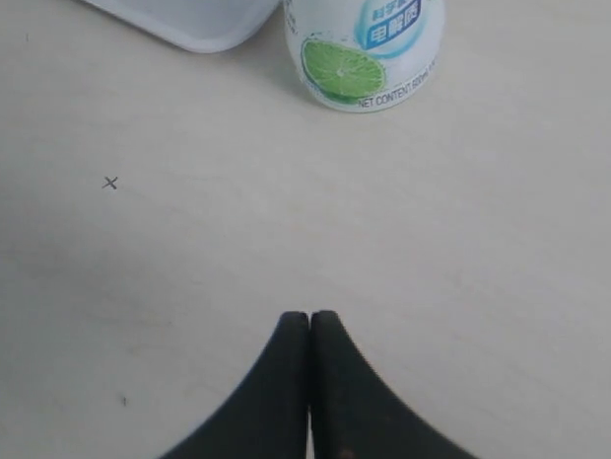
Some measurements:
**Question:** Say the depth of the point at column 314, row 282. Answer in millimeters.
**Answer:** 219mm

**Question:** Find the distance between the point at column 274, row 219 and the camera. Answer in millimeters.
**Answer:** 233mm

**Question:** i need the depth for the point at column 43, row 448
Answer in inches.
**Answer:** 8.6in

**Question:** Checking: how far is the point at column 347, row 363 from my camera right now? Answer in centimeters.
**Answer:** 8.6cm

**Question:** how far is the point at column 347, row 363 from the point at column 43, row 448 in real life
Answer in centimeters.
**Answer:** 19.5cm

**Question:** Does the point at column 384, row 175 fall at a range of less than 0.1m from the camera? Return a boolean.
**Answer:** false

